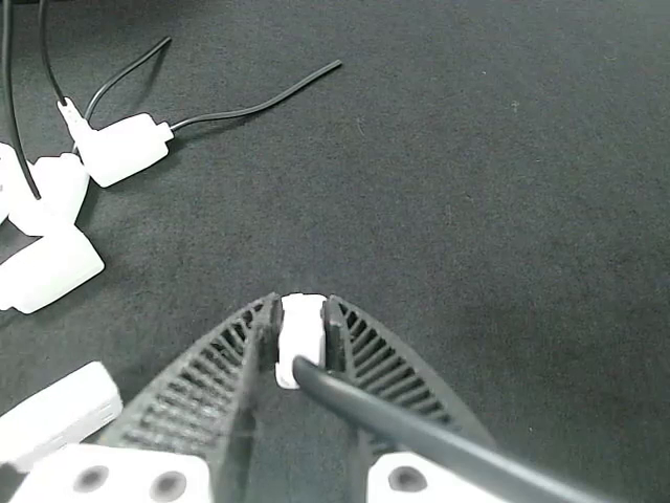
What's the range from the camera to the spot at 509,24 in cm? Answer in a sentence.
The camera is separated from the spot at 509,24 by 33.2 centimeters.
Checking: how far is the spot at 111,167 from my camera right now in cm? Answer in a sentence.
From the viewpoint of this photo, the spot at 111,167 is 29.7 centimeters away.
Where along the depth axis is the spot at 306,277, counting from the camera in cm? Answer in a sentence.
The estimated depth of the spot at 306,277 from the camera is 26.2 centimeters.
